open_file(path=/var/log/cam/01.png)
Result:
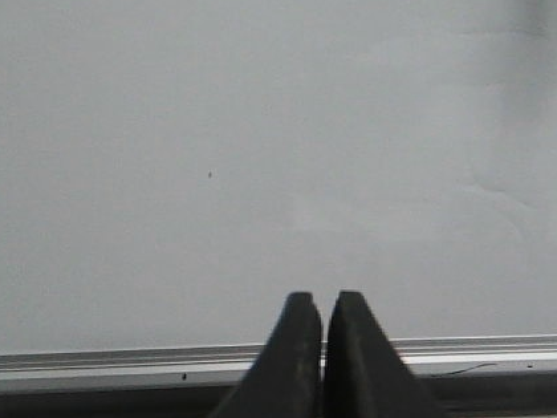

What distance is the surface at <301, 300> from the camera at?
roughly 0.108m
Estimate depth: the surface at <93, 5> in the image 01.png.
roughly 0.254m
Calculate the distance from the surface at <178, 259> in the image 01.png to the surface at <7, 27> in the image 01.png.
roughly 0.117m
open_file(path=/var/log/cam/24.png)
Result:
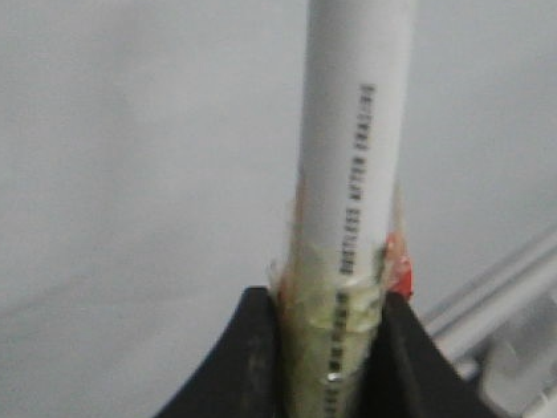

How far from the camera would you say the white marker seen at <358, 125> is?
roughly 0.084m
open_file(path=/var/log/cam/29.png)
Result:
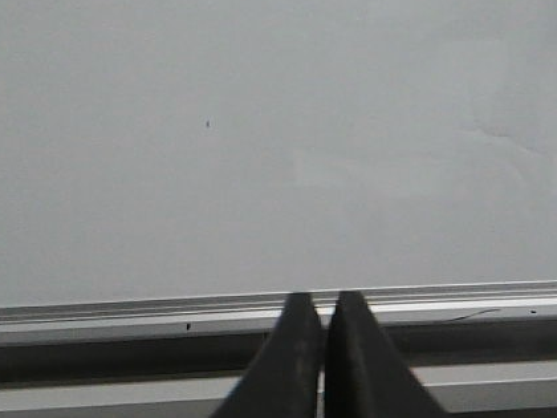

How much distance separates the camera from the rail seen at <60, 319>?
roughly 0.312m
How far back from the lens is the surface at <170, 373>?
roughly 0.336m
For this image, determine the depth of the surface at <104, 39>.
roughly 0.256m
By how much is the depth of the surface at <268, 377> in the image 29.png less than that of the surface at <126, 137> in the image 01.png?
0.189m
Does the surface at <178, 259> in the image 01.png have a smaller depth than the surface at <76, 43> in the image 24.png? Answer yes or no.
no
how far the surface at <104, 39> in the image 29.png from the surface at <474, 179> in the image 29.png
roughly 0.166m
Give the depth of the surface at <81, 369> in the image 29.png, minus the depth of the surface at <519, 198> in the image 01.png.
0.044m
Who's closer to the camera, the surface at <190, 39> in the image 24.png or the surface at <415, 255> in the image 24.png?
the surface at <190, 39> in the image 24.png
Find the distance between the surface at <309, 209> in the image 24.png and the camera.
roughly 0.091m
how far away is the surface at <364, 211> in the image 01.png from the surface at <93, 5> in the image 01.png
roughly 0.139m
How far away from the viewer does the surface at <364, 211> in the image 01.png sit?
roughly 0.288m
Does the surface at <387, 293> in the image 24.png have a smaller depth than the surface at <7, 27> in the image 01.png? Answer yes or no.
yes
